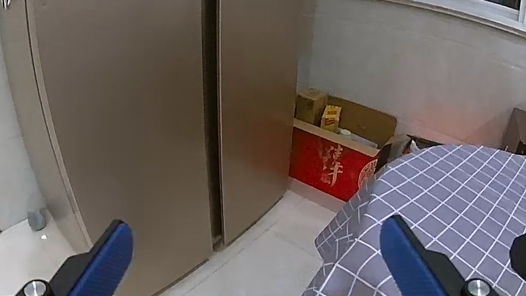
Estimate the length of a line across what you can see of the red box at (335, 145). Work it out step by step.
Real size ≈ 45.2 cm
Edges: (317, 188), (354, 103)
Size in the image = √((354 − 317)² + (188 − 103)²) = 93 px
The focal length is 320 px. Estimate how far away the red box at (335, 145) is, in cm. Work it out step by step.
Distance = focal length × real size / size in the image = 320 × 45.2 / 93 = 155.5 cm
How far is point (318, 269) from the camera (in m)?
1.112
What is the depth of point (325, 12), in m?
1.439
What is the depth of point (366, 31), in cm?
133.9
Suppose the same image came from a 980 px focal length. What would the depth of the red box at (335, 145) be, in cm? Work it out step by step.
Distance = focal length × real size / size in the image = 980 × 45.2 / 93 = 476.3 cm
